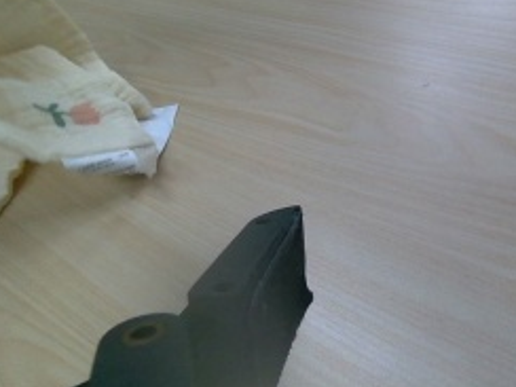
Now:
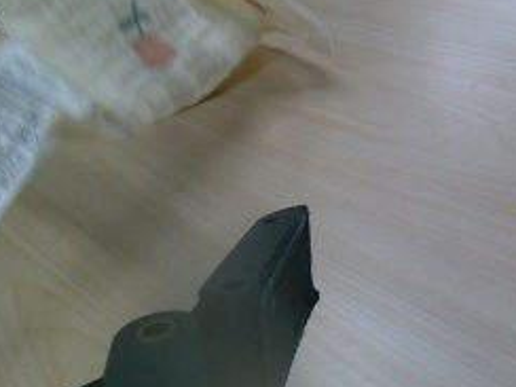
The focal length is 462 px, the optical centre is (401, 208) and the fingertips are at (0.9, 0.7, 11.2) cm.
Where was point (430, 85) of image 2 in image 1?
[380, 85]
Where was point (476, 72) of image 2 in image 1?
[426, 72]
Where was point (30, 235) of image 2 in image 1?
out of view
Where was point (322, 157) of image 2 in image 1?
[274, 159]
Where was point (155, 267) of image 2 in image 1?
[108, 275]
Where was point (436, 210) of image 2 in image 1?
[388, 208]
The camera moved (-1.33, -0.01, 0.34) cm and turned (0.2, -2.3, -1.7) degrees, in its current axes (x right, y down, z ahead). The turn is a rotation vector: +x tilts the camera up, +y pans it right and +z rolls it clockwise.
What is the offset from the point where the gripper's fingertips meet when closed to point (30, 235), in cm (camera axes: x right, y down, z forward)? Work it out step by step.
In image 1: out of view, so can't triangulate
Estimated depth ≈ 23.2 cm
Right of the camera ≈ -18.8 cm
Down from the camera ≈ 1.4 cm
Offset = (right, down, depth) - fingertips = (-18.8, 1.4, 23.2) - (0.9, 0.7, 11.2) = (-19.7, 0.7, 12.0) cm
Between the fingers? no
